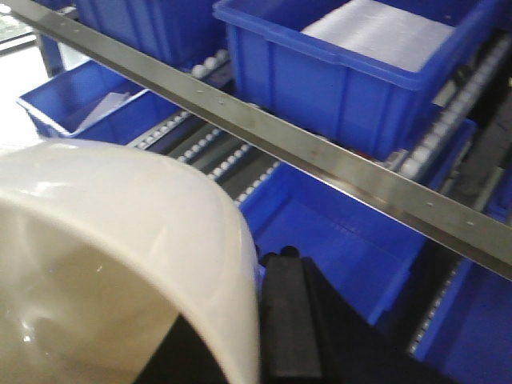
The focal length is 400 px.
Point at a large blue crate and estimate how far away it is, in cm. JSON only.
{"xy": [365, 251], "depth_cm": 113.2}
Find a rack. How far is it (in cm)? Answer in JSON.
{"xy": [456, 226], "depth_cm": 57.4}
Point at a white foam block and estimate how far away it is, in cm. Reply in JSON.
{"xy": [395, 36], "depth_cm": 72.2}
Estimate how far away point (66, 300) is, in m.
0.159
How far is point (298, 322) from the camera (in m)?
0.087
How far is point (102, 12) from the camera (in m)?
0.867
